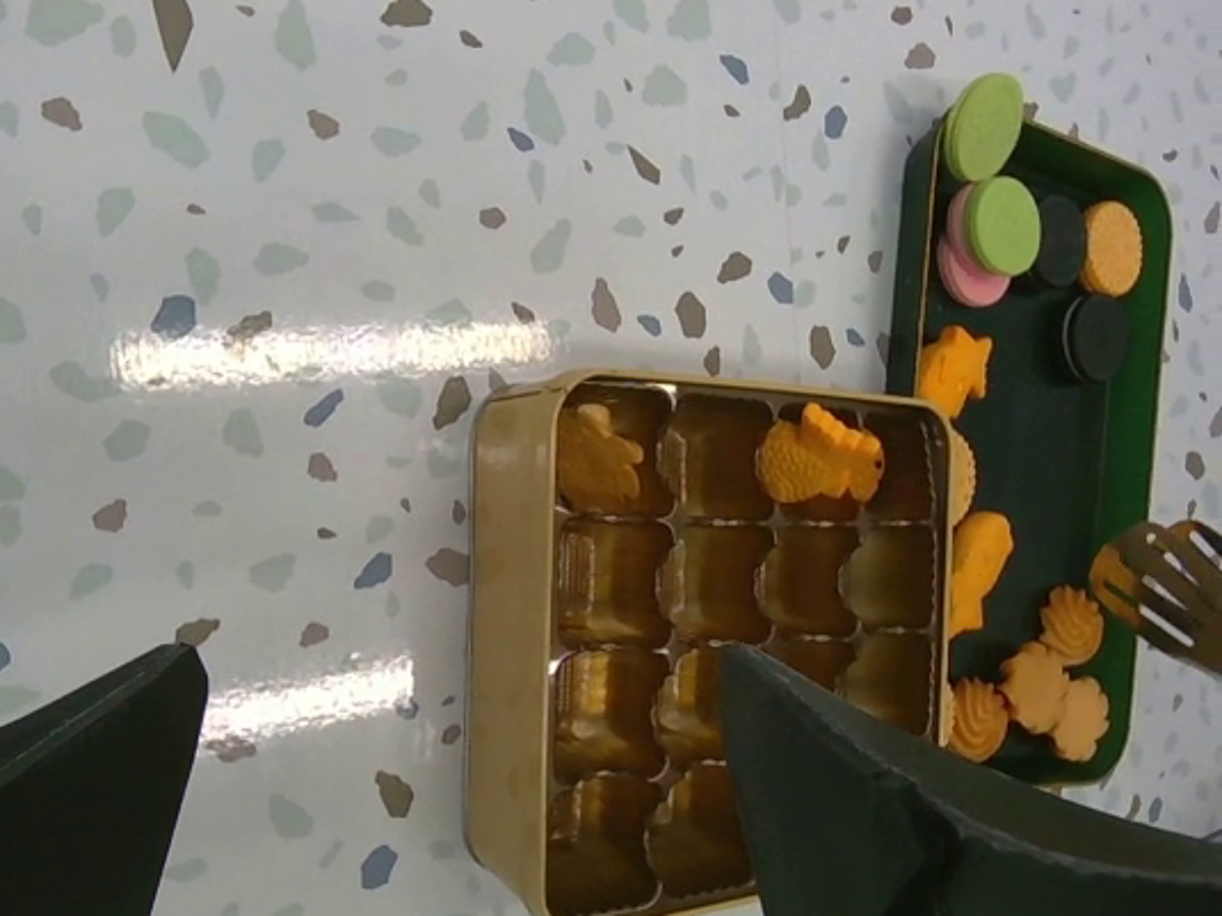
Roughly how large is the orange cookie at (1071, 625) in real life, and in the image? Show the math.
True size ≈ 3.9 cm
Edge pixels: (1071, 588), (1071, 665)
Size in the image = 665 - 588 = 77 px
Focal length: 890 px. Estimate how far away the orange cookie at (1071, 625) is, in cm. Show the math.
Distance from the camera = focal length * true size / size in the image = 890 * 3.9 / 77 = 45.1 cm
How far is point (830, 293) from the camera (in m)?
0.390
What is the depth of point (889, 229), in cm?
40.4
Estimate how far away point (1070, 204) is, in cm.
43.3
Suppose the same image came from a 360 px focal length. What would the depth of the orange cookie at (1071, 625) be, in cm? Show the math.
Distance from the camera = focal length * true size / size in the image = 360 * 3.9 / 77 = 18.2 cm
